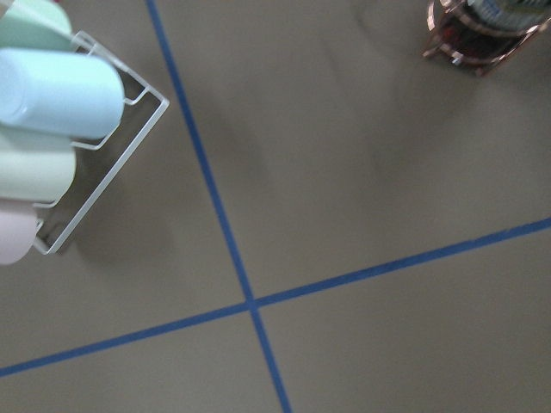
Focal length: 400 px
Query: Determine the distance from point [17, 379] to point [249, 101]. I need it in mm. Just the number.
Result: 420
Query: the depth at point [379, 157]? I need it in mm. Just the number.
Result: 401
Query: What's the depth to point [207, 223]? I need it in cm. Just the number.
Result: 42.9
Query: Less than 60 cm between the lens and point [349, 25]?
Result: yes
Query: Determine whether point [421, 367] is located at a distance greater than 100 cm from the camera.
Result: no
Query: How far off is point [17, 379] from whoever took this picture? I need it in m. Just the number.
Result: 0.468
